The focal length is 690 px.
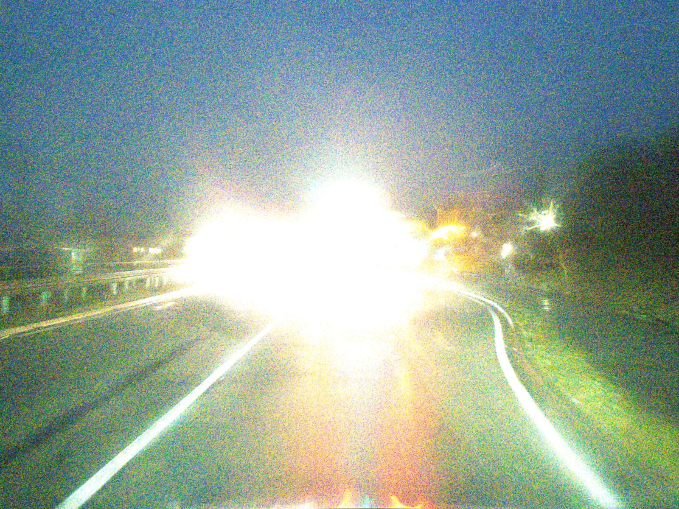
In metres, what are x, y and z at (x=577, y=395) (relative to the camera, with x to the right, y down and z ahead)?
(2.43, 1.38, 6.92)

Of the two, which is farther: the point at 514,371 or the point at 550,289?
the point at 550,289

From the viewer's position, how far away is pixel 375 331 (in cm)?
1252

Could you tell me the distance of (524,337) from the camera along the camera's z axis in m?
11.9

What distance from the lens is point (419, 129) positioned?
61.9 metres

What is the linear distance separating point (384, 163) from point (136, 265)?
37600mm

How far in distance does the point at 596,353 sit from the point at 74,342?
27.0 ft

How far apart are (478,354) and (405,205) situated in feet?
172

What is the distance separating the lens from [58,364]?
9.26 m

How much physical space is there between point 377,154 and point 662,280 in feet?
134

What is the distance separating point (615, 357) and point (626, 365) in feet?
2.26

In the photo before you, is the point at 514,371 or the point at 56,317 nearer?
the point at 514,371

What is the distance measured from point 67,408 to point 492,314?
13.9m

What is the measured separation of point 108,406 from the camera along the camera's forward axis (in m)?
6.90

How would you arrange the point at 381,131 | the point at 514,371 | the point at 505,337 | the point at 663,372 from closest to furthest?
the point at 663,372 < the point at 514,371 < the point at 505,337 < the point at 381,131

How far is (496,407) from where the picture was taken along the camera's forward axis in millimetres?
7075

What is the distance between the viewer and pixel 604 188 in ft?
141

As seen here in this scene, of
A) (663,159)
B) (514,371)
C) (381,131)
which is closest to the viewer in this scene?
(514,371)

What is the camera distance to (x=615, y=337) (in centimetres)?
1228

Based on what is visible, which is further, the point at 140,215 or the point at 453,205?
the point at 453,205

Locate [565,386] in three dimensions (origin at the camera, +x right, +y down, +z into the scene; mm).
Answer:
(2508, 1398, 7512)

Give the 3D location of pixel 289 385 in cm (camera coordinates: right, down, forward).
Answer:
(-59, 147, 813)

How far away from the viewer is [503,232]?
52897 millimetres
